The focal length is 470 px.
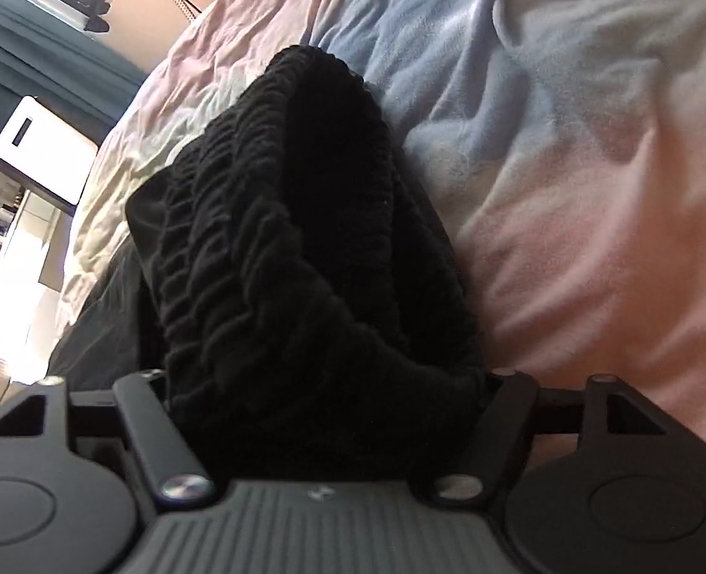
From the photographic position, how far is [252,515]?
0.053 m

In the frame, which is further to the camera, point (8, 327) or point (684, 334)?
point (8, 327)

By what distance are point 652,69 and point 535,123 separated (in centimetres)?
5.4

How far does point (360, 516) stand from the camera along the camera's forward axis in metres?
0.054

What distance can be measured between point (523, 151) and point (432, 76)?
0.280 feet

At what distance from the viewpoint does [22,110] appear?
1.189 metres

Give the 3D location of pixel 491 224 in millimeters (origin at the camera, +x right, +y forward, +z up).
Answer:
(52, 170, 23)

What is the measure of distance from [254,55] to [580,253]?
0.427 meters

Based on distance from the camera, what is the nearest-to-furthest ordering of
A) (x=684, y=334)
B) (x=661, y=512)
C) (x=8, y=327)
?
(x=661, y=512)
(x=684, y=334)
(x=8, y=327)

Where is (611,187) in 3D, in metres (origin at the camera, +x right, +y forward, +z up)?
(0.087, 0.138, 0.031)

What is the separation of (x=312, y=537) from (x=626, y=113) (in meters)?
0.160

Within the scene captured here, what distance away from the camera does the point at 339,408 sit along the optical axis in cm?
8.3

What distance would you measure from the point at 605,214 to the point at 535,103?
0.061 metres

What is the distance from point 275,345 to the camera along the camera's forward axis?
82mm

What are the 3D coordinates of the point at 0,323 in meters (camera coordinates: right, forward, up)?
(-1.044, 1.107, -0.137)

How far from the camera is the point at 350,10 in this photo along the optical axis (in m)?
0.319

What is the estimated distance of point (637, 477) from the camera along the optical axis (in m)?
0.056

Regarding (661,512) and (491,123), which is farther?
(491,123)

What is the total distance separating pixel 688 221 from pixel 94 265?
63.1 cm

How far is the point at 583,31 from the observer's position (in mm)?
155

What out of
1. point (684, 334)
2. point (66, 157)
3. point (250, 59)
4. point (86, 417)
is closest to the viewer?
point (86, 417)

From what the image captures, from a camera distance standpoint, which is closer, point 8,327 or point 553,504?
point 553,504

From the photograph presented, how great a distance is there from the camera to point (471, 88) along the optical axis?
0.201 meters
